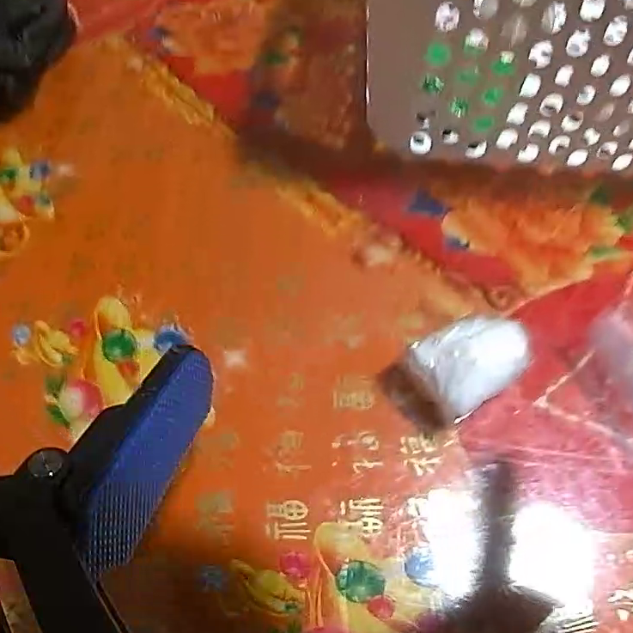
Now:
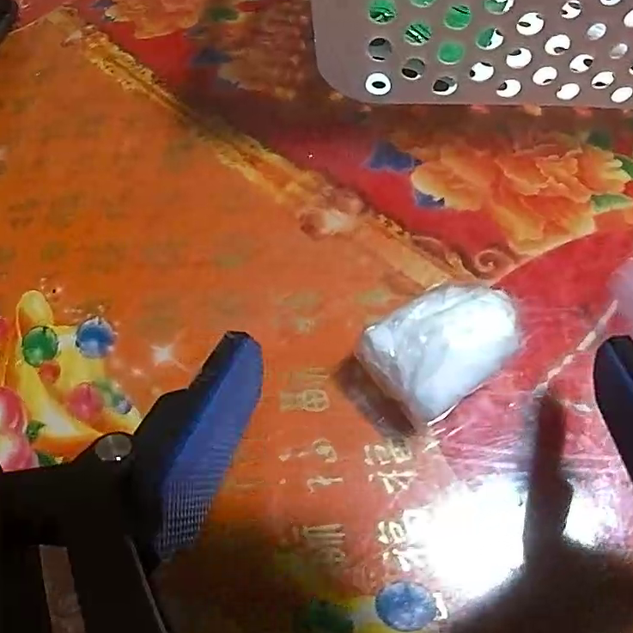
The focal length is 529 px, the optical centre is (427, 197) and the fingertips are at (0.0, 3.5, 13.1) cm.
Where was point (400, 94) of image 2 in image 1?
[438, 153]
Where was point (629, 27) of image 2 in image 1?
[632, 112]
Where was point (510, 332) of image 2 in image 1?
[522, 355]
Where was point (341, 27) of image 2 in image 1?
[395, 96]
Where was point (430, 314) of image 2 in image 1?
[462, 336]
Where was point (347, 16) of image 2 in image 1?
[401, 89]
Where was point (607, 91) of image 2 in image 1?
[609, 160]
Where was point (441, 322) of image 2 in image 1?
[470, 343]
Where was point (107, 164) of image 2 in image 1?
[176, 190]
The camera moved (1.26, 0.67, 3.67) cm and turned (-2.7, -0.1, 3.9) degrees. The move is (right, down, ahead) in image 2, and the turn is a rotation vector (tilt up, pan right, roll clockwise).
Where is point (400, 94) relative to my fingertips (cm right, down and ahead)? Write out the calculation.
In image 1: (438, 153)
Lens distortion: small
Without the rotation = (438, 153) rotated by (2.7, 0.1, -3.9) degrees = (435, 127)
Parallax in x = 435 - 400 = 35 px
Pixels from centre = 435 - 427 = 8 px
Depth = (focal length * move right - pixels from centre * move ahead) / parallax = (529 * 1.26 - 8 * 3.67) / 35 = (666.54 - 29.36) / 35 = 637.18 / 35 = 18.2 cm
Right of the camera = (x - centre x) * depth / focal length = (400 - 427) * 18.2 / 529 = -0.9 cm
Down from the camera = (y - centre y) * depth / focal length = (94 - 197) * 18.2 / 529 = -3.5 cm
Offset = (right, down, depth) - fingertips = (-0.9, -3.5, 18.2) - (0.0, 3.5, 13.1) = (-0.9, -7.0, 5.1) cm
Is that point where the fingertips would close? no
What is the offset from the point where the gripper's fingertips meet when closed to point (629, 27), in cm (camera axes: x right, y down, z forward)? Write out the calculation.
In image 1: (632, 112)
Lens distortion: too large to triangulate
Estimated depth ~ 16.1 cm
Right of the camera ~ 6.7 cm
Down from the camera ~ -5.7 cm
Offset = (right, down, depth) - fingertips = (6.7, -5.7, 16.1) - (0.0, 3.5, 13.1) = (6.7, -9.2, 3.0) cm
Is that point where the fingertips would close? no
